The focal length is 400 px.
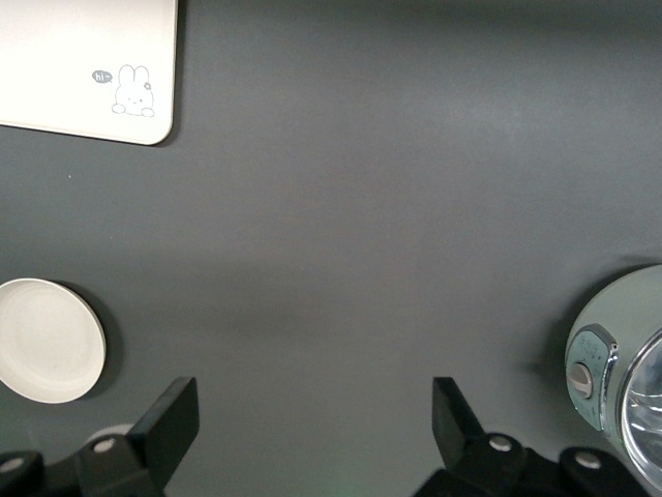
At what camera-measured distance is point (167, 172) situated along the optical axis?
21.52 inches

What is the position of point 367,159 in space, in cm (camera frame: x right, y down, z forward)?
(4.4, -11.6, 51.7)

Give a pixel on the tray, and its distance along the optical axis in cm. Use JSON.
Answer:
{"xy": [88, 66], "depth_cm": 52.7}

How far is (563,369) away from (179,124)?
0.620m

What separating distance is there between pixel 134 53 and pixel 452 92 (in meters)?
0.411

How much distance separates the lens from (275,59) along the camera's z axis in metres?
0.503

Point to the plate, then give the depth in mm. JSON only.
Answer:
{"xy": [48, 353], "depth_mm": 617}

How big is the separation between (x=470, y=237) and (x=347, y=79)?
0.257 metres

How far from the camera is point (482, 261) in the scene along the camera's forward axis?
1.737 ft

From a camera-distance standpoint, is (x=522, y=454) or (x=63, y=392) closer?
(x=522, y=454)

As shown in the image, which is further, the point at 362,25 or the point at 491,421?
the point at 491,421

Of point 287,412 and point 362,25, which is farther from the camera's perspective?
point 287,412

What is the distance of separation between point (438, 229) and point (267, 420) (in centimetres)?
38.3

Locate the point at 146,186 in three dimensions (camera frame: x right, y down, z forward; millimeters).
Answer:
(-260, -88, 554)

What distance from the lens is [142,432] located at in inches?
4.56

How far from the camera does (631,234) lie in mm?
505

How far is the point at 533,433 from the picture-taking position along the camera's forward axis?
57.3cm

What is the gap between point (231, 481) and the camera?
0.639m

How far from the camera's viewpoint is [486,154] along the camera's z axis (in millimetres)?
502
